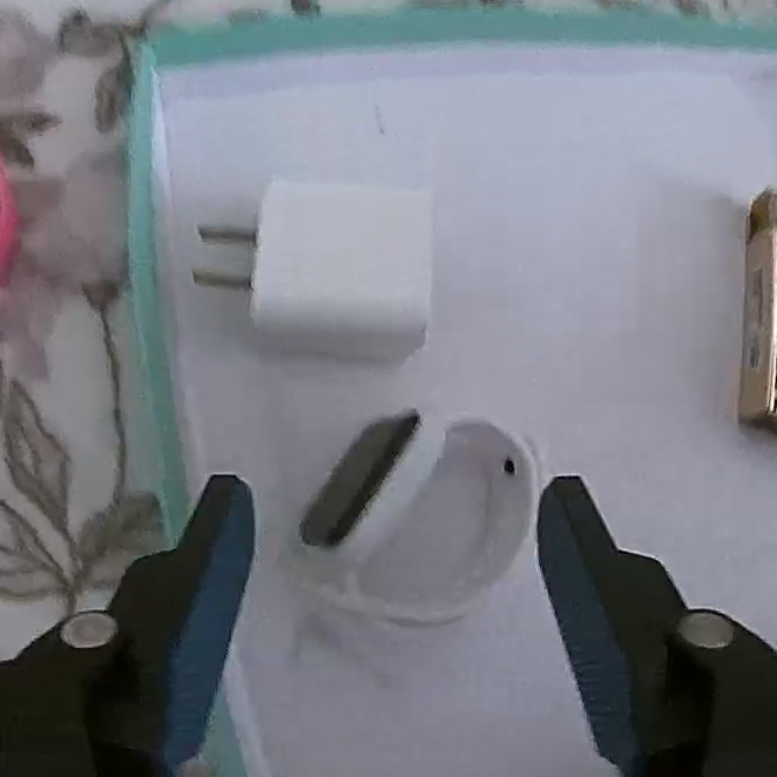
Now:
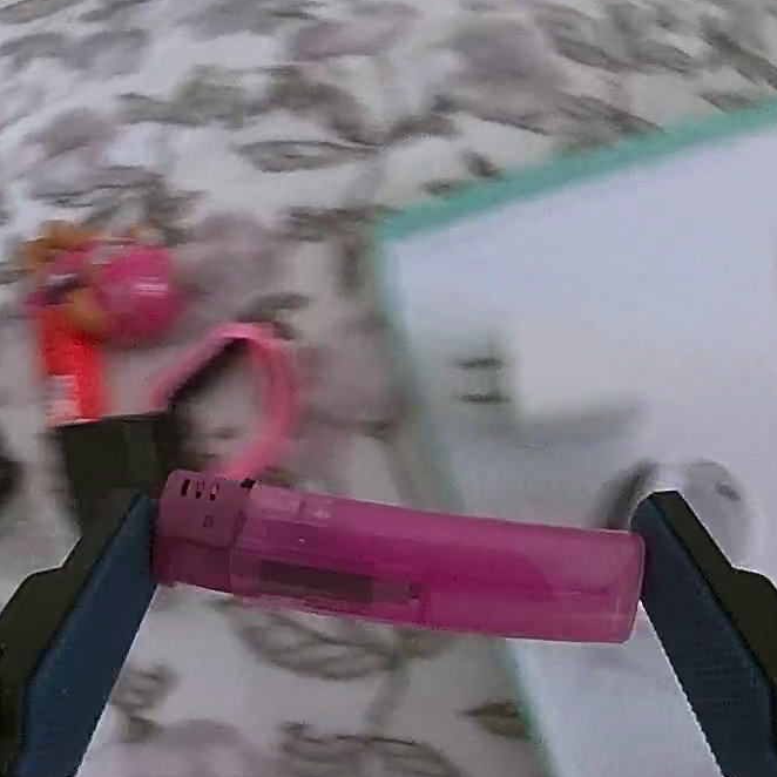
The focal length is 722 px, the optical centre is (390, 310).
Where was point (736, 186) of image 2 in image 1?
[605, 99]
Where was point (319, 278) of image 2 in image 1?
[78, 100]
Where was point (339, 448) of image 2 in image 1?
[46, 308]
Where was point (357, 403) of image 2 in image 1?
[75, 255]
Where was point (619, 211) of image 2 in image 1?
[454, 92]
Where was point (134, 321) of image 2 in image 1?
out of view
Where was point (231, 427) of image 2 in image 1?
out of view
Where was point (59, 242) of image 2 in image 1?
out of view
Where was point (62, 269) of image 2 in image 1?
out of view
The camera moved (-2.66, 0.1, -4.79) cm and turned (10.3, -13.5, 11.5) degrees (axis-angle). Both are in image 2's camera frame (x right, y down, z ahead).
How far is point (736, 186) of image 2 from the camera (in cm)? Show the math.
Match in image 1: (605, 99)
Lens distortion: too large to triangulate
Depth by eye ≈ 26.7 cm
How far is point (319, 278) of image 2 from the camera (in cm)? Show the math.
Match in image 1: (78, 100)
Lens distortion: too large to triangulate
Depth by eye ≈ 27.4 cm
